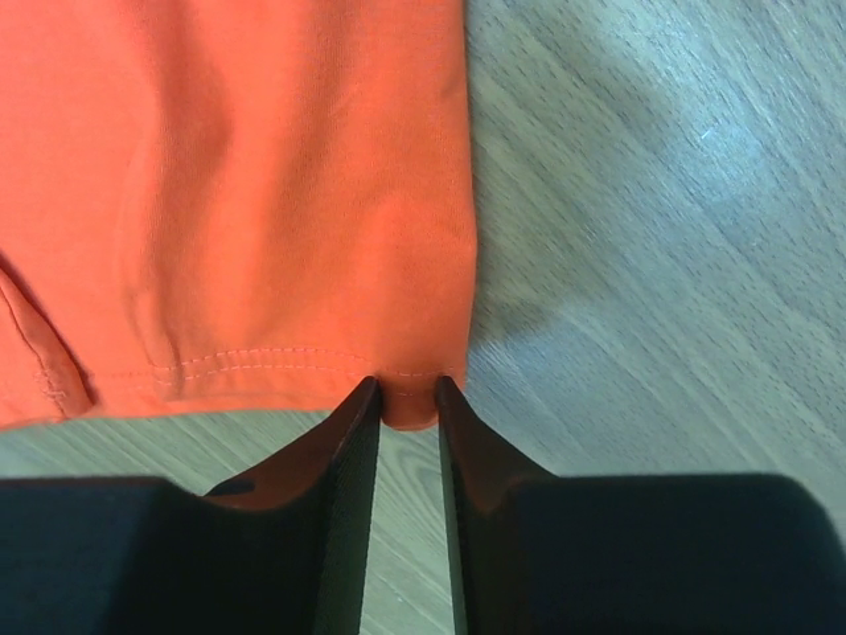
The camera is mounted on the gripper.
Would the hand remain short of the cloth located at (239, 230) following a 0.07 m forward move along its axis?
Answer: nope
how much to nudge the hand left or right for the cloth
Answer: left: 0.048 m
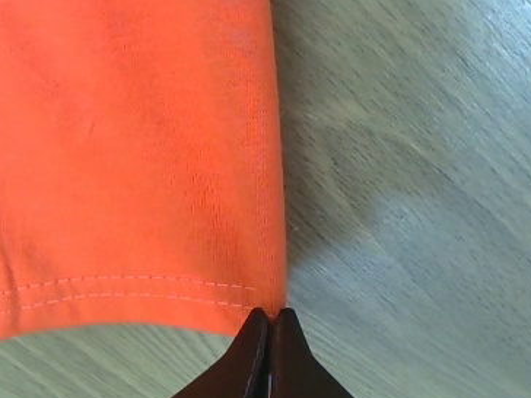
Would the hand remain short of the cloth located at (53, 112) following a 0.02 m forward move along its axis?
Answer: yep
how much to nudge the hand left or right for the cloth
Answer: left: 0.057 m
